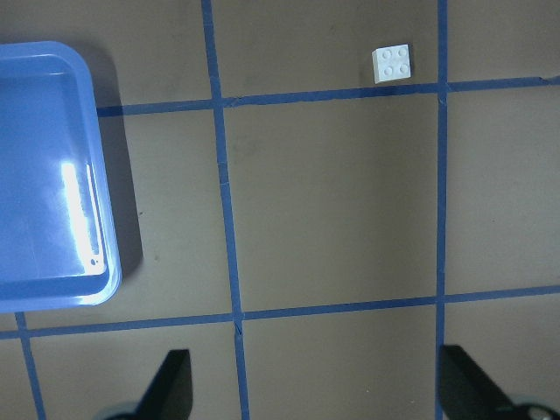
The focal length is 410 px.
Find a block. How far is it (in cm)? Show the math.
Position in the image: (391, 60)
Opposite edges: (373, 65), (409, 61)
Apparent span = √((409 - 373)² + (65 - 61)²) = 36 px
Physical span ≈ 3.5 cm
Depth = focal length × physical span / apparent span = 410 × 3.5 / 36 = 39.9 cm
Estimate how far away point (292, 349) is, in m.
0.483
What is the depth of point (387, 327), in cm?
48.2
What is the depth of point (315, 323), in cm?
47.8
